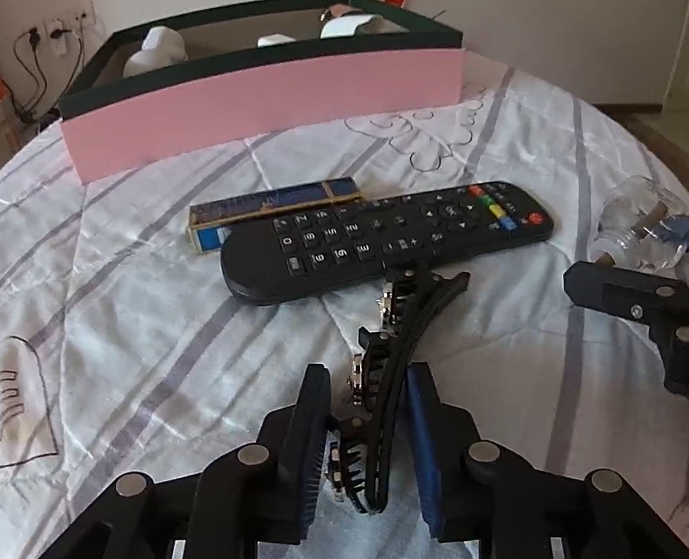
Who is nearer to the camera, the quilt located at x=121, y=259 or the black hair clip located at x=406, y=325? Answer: The black hair clip is closest.
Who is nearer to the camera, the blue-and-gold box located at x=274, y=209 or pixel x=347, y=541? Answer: Pixel x=347, y=541 is closest.
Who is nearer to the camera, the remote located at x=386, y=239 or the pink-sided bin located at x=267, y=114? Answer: The remote is closest.
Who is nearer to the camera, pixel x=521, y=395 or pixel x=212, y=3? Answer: Pixel x=521, y=395 is closest.
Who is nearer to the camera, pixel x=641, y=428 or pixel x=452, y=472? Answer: Pixel x=452, y=472 is closest.
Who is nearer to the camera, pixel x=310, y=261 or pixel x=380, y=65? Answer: Pixel x=310, y=261 is closest.
